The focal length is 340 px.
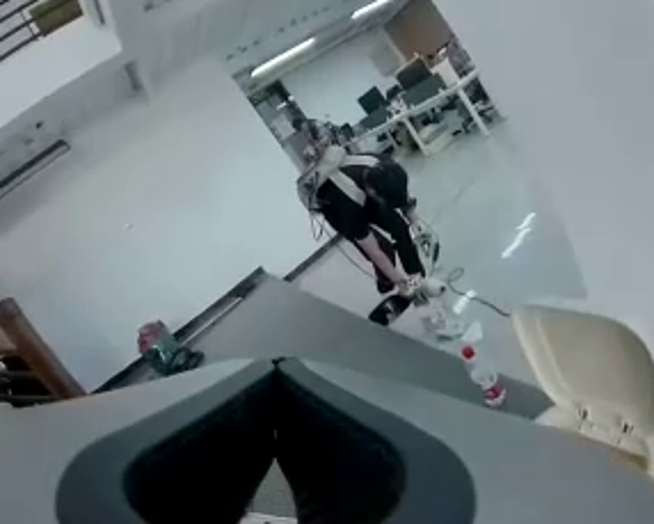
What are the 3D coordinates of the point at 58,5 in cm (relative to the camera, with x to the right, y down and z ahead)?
(-221.1, -204.6, 182.9)

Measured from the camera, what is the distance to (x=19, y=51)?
174.7 cm

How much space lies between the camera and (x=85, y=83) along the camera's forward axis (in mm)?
2098

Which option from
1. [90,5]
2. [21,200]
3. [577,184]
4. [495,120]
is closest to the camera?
[577,184]

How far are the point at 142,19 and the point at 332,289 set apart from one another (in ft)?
9.116

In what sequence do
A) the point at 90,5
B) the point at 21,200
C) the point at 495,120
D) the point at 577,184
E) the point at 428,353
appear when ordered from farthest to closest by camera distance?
the point at 495,120
the point at 21,200
the point at 90,5
the point at 428,353
the point at 577,184

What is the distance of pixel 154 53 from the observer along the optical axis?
2.668 meters

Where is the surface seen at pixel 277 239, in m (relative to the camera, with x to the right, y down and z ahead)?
(-0.547, -0.249, 3.835)

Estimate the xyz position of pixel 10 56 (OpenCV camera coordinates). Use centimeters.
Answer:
(-254.6, -155.9, 176.4)

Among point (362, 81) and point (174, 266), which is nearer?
point (174, 266)

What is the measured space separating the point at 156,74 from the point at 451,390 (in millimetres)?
3790

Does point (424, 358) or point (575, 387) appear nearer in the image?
point (575, 387)

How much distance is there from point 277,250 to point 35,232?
2.599 m

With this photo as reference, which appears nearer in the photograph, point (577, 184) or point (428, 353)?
point (577, 184)

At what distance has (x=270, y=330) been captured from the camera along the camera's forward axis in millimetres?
2453

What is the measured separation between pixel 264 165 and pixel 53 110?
7.278ft

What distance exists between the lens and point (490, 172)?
308.9cm

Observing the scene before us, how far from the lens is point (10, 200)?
8.539ft

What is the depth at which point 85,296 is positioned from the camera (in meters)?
3.057

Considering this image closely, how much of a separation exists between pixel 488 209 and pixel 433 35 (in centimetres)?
291.9

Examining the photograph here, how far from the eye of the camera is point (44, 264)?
2841 mm

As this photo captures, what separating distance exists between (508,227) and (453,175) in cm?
145.3

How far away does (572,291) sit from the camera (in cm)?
155.3
